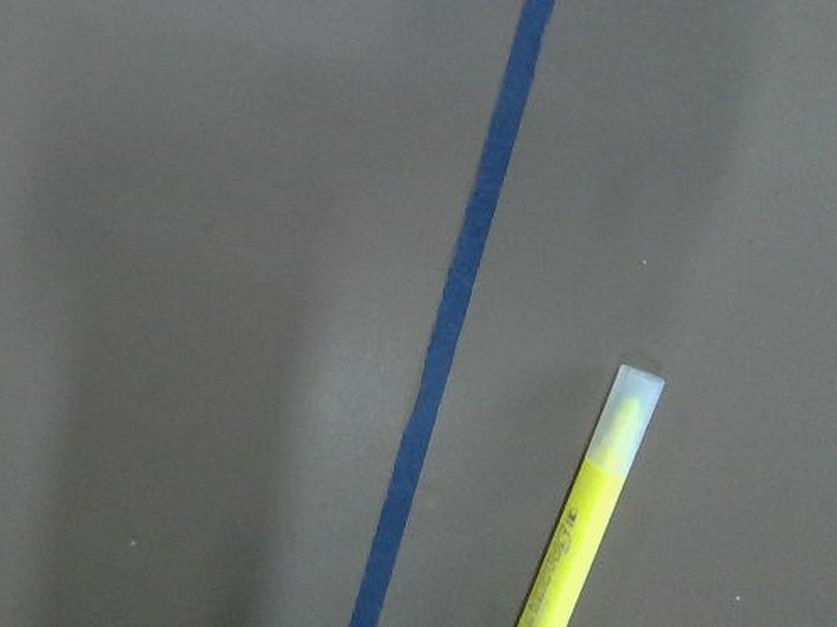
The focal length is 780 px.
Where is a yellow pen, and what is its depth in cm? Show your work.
Position in the image: (636, 391)
Edge pixels: (566, 498), (608, 516)
Size in pixels = sqrt((608 - 566)^2 + (516 - 498)^2) = 46 px
Real size: about 1.6 cm
Depth = focal length * real size / size in pixels = 780 * 1.6 / 46 = 27.1 cm
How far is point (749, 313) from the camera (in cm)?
27.3
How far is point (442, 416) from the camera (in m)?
0.286
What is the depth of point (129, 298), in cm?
29.1
